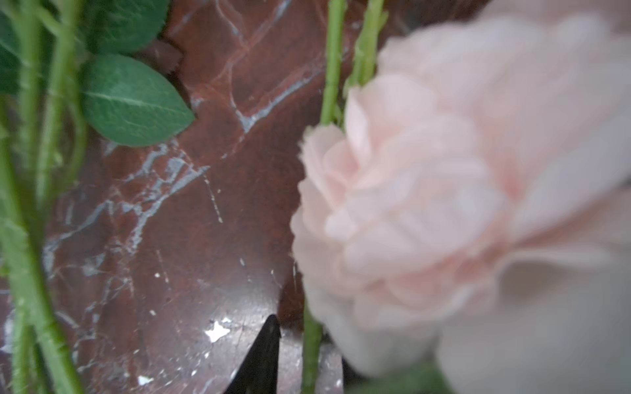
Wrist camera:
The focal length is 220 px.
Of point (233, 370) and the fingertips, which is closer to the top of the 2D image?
The fingertips
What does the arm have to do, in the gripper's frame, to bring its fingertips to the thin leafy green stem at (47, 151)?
Left by 0.104 metres, up by 0.063 metres, forward by 0.028 metres
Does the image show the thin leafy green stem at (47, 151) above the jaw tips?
Yes
